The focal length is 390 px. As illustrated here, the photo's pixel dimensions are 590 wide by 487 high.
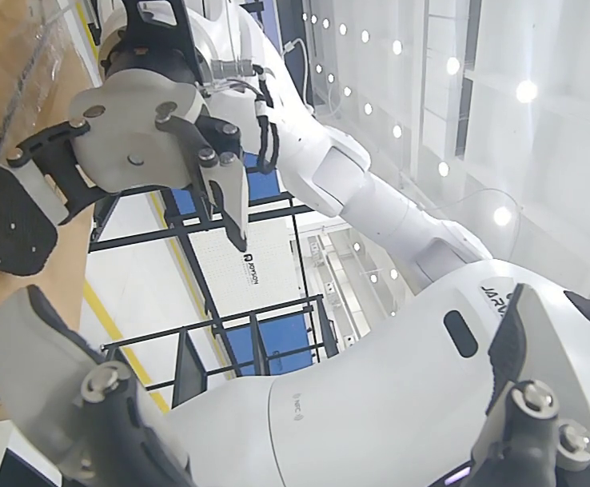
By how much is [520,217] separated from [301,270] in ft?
9.27

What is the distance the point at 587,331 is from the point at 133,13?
0.51 m

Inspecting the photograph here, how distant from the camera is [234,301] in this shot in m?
3.79

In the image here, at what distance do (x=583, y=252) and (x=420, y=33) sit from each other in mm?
3355

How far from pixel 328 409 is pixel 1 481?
0.64 meters

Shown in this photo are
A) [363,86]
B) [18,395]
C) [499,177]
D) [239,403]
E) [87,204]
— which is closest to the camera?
[18,395]

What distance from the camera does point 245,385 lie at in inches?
21.50

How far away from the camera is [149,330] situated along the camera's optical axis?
2485mm

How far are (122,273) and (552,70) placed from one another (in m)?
4.31

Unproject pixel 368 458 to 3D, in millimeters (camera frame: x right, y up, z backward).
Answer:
(85, -249, -420)

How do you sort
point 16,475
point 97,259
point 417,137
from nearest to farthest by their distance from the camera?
point 16,475
point 97,259
point 417,137

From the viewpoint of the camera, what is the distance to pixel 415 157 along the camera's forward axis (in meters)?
5.73

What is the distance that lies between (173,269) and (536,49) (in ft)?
13.67

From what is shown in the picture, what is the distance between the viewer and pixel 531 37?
3805 millimetres

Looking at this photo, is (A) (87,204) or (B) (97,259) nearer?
(A) (87,204)

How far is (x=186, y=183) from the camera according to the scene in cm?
22.7

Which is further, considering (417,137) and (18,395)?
(417,137)

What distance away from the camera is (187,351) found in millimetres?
1771

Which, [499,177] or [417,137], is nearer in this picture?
[499,177]

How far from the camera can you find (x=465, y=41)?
449.4 cm

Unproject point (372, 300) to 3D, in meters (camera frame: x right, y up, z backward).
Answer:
(1.036, -0.755, -5.020)

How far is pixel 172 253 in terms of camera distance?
3.35 metres

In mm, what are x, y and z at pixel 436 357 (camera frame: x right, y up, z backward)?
(165, -132, -427)
